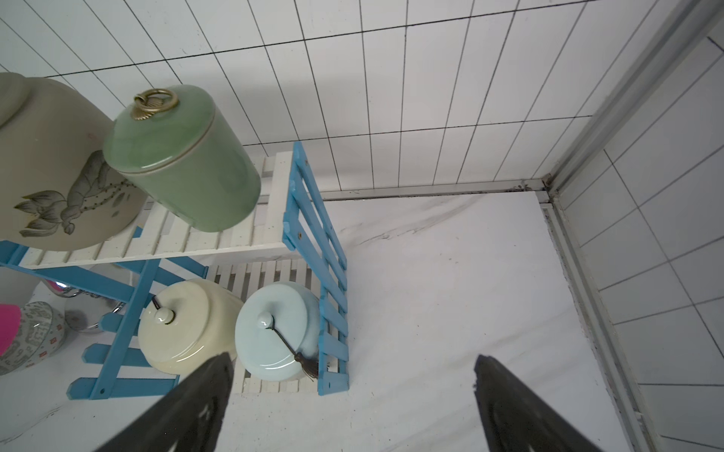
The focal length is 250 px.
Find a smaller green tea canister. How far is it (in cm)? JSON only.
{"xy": [172, 146], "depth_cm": 16.2}
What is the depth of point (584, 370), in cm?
37.3
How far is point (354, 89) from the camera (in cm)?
39.9
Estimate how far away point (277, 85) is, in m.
0.401
